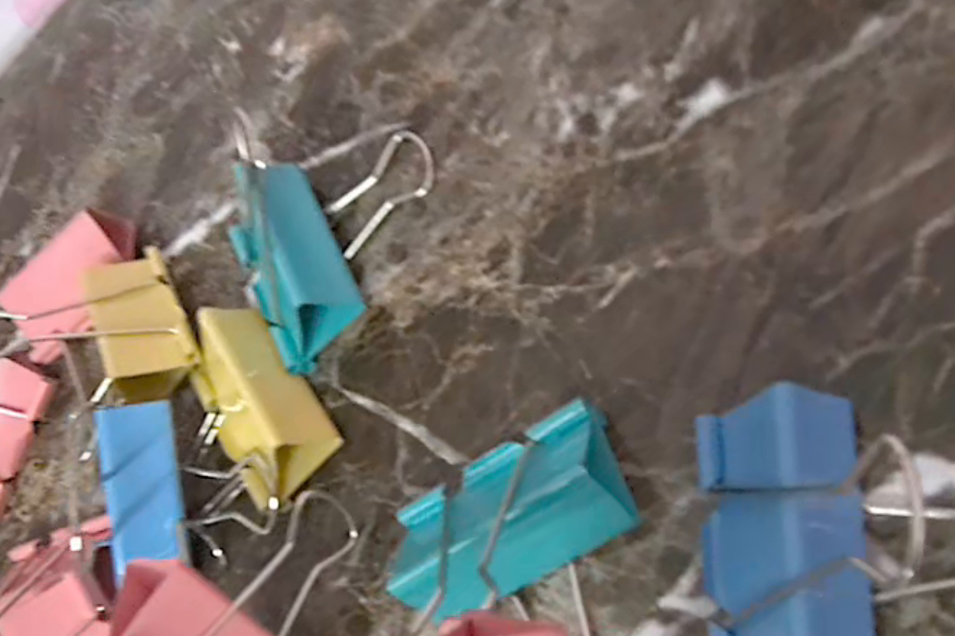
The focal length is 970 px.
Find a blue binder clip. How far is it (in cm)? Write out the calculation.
Pixel: (548, 488)
Opposite edges: (471, 461), (538, 579)
Size in pixels = √((538 − 471)² + (579 − 461)²) = 136 px
Physical size ≈ 2.9 cm
Depth = focal length × physical size / size in pixels = 970 × 2.9 / 136 = 20.7 cm
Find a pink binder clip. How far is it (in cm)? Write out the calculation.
Pixel: (97, 241)
Opposite edges: (20, 332), (132, 224)
Size in pixels = √((132 − 20)² + (332 − 224)²) = 156 px
Physical size ≈ 5.3 cm
Depth = focal length × physical size / size in pixels = 970 × 5.3 / 156 = 33.0 cm
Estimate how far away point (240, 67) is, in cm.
30.6
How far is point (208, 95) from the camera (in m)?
0.314
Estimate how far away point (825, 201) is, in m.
0.187
